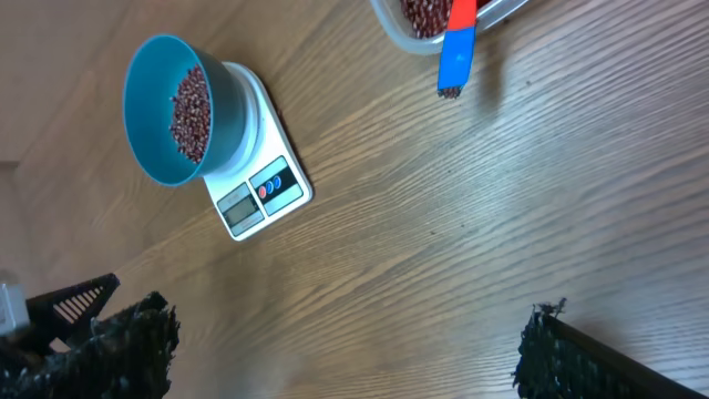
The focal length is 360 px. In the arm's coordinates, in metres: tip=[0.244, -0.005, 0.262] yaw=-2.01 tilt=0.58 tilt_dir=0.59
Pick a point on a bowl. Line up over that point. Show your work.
Bowl: pixel (166, 55)
Spot straight below the gripper: (498, 200)
Offset right in the image ≈ -0.367 m
Offset up in the image ≈ 0.153 m
Image right, in the arm's axes = (cos(yaw), sin(yaw)) = (cos(-2.01), sin(-2.01)) = (-0.425, -0.905)
Image up, in the arm's axes = (-sin(yaw), cos(yaw)) = (0.905, -0.425)
Move = offset right * image right + offset up * image up = -0.367 * (-0.425, -0.905) + 0.153 * (0.905, -0.425) = (0.294, 0.267) m
Target = tip + move = (0.244, -0.005) + (0.294, 0.267) = (0.538, 0.262) m
Length of the move = sqrt(0.294^2 + 0.267^2) = 0.397 m
Lined up before the move (within 0.02 m)? 0.397 >= 0.02, so no
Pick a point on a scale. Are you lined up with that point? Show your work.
Scale: pixel (259, 188)
Spot straight below the gripper: (498, 200)
Offset right in the image ≈ -0.280 m
Offset up in the image ≈ -0.007 m (as if seen from straight overhead; perspective puts the point's pixel above the landing spot)
Image right, in the arm's axes = (cos(yaw), sin(yaw)) = (cos(-2.01), sin(-2.01)) = (-0.425, -0.905)
Image up, in the arm's axes = (-sin(yaw), cos(yaw)) = (0.905, -0.425)
Move = offset right * image right + offset up * image up = -0.280 * (-0.425, -0.905) + (-0.007) * (0.905, -0.425) = (0.113, 0.256) m
Target = tip + move = (0.244, -0.005) + (0.113, 0.256) = (0.357, 0.251) m
Length of the move = sqrt(0.113^2 + 0.256^2) = 0.280 m
Lined up (within 0.02 m)? 0.280 >= 0.02, so no
